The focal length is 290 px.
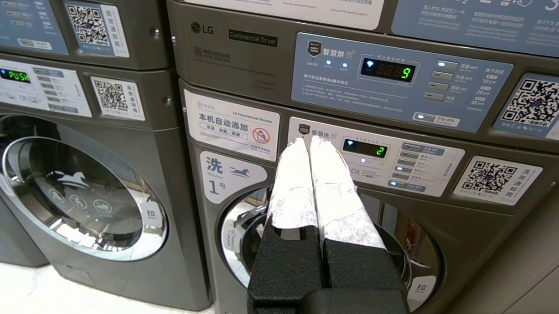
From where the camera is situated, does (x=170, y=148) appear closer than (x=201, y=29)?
No

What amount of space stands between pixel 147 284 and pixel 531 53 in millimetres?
1197

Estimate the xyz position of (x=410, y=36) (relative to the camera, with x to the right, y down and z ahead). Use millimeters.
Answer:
(168, -155, 377)

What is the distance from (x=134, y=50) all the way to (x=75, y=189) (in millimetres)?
510

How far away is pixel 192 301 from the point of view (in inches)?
42.81

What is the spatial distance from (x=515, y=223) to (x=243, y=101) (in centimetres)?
56.0

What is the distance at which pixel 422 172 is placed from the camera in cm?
49.7

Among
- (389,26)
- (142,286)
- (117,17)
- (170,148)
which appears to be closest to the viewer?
(389,26)

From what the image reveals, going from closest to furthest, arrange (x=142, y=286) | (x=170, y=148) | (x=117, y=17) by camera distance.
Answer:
(x=117, y=17) < (x=170, y=148) < (x=142, y=286)

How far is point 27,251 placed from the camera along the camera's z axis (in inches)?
46.56

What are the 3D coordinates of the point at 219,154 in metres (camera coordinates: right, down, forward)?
(-0.119, -0.006, 0.597)

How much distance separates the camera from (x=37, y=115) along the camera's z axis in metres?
0.67

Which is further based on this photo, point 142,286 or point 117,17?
point 142,286

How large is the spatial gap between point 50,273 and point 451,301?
147.4cm

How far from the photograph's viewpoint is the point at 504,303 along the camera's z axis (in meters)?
0.63

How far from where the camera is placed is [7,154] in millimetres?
792

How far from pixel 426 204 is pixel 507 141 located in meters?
0.17

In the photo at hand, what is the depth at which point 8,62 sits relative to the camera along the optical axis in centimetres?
59.1

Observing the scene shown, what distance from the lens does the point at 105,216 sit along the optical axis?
0.87m

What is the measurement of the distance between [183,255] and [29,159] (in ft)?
1.61

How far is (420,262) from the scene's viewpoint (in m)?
0.65

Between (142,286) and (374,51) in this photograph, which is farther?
(142,286)

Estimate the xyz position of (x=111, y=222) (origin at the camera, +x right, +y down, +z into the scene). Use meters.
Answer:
(-0.500, 0.196, 0.886)
